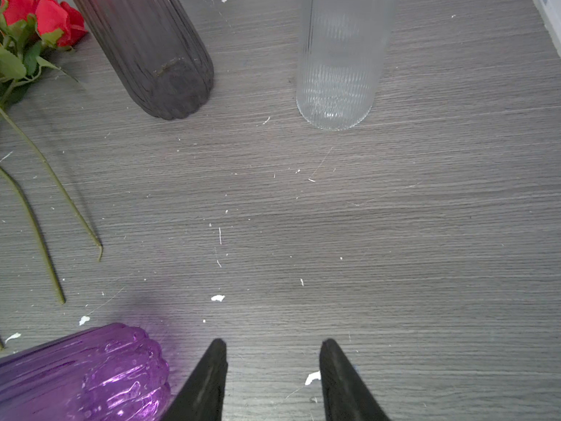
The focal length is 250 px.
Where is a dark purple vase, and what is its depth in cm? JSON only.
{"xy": [138, 21], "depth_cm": 20.8}
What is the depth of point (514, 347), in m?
0.193
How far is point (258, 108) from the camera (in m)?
0.291
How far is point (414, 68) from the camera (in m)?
0.282
